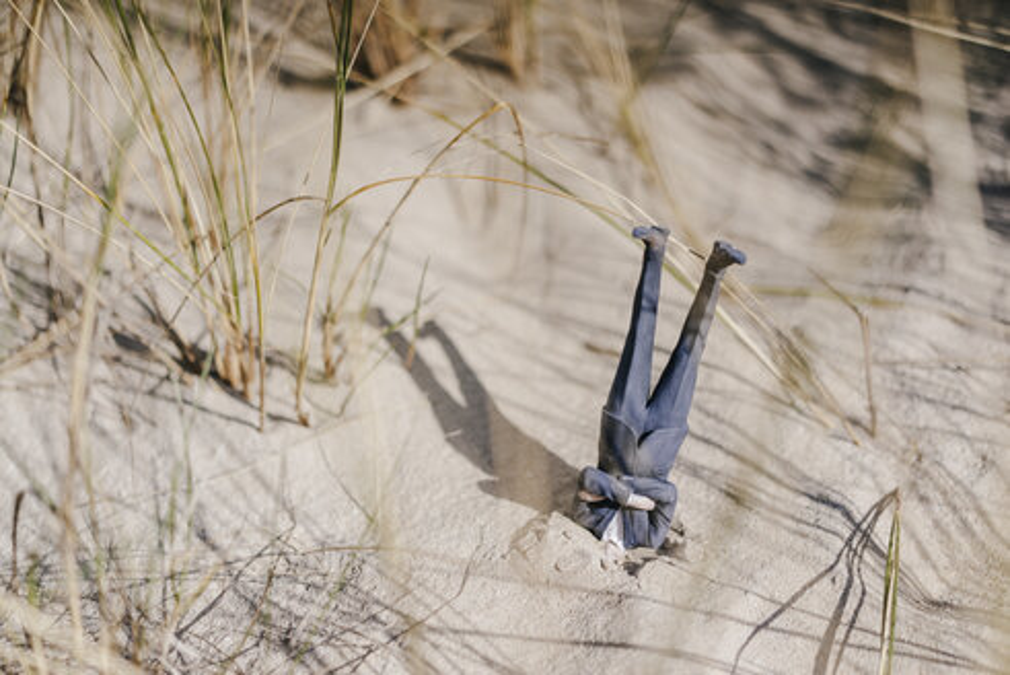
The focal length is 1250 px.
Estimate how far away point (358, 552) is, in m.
0.62
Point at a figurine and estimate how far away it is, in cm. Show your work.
Location: (644, 416)
Edges: (616, 548), (665, 231)
Size in pixels = sqrt((665 - 616)^2 + (548 - 231)^2) = 321 px
True size: about 15.0 cm
Depth = focal length * true size / size in pixels = 1250 * 15.0 / 321 = 58.4 cm
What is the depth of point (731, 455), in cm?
65.7
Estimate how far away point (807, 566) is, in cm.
60.2
